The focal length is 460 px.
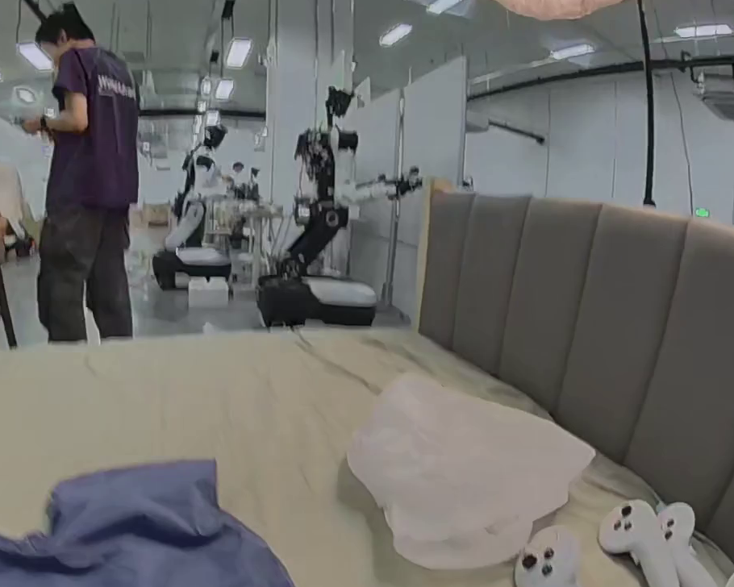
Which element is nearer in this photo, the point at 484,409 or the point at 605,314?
the point at 484,409

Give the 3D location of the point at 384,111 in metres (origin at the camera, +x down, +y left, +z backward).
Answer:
(-1.503, -0.210, -3.720)

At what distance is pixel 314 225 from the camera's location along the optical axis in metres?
2.700

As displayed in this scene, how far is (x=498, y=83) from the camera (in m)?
8.266

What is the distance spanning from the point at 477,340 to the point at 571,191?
7.558 meters

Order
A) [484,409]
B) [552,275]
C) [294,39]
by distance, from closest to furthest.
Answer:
1. [484,409]
2. [552,275]
3. [294,39]

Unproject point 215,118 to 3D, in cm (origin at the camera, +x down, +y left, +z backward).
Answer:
(-284.3, 216.3, -672.8)

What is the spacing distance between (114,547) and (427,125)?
3.143 m

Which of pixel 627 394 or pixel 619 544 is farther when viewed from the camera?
pixel 627 394

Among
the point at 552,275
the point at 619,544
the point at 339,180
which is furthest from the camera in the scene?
the point at 339,180

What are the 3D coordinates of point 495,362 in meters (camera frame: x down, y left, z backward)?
(0.119, -0.247, -0.859)

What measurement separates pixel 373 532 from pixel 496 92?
9470 millimetres

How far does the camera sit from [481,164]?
8803mm

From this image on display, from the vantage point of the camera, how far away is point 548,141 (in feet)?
25.591

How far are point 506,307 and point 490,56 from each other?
27.734 ft

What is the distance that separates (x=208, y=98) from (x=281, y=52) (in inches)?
71.96

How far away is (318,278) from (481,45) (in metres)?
6.940

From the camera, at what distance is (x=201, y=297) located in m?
3.309

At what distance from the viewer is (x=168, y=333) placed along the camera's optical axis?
2592mm

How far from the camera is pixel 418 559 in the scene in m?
0.333

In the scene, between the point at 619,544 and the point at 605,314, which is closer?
the point at 619,544

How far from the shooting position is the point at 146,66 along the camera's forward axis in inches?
260.28

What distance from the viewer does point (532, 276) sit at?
783mm
